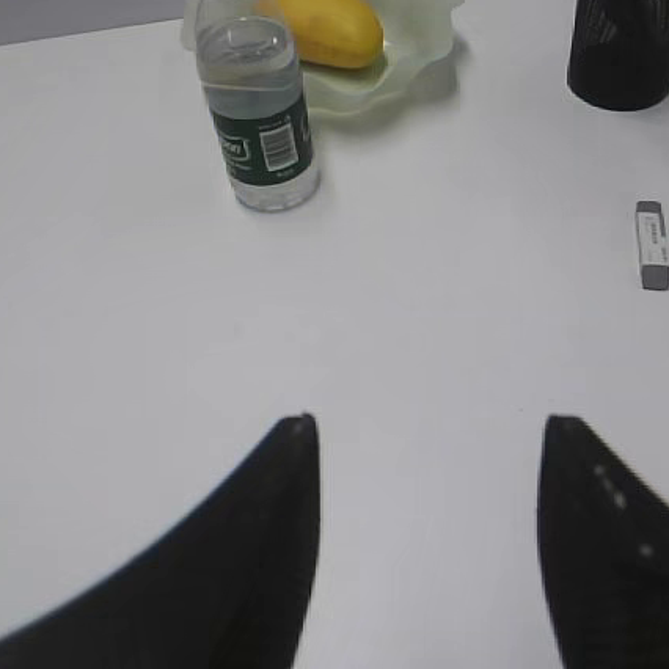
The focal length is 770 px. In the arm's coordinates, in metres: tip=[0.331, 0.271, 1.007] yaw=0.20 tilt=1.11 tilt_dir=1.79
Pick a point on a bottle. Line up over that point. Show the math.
Bottle: at (247, 55)
Going straight down, the gripper lands: below the image
Error right in the image: about -0.097 m
Error up in the image: about 0.307 m
Image right, in the arm's axes = (cos(yaw), sin(yaw)) = (cos(0.20), sin(0.20)) = (0.980, 0.199)
Image up, in the arm's axes = (-sin(yaw), cos(yaw)) = (-0.199, 0.980)
Move = error right * image right + error up * image up = -0.097 * (0.980, 0.199) + 0.307 * (-0.199, 0.980) = (-0.156, 0.282) m
Goal = tip + move = (0.331, 0.271) + (-0.156, 0.282) = (0.175, 0.553) m
Length of the move = sqrt((-0.156)^2 + 0.282^2) = 0.322 m
Already lined up (within 0.02 m)? 0.322 >= 0.02, so no
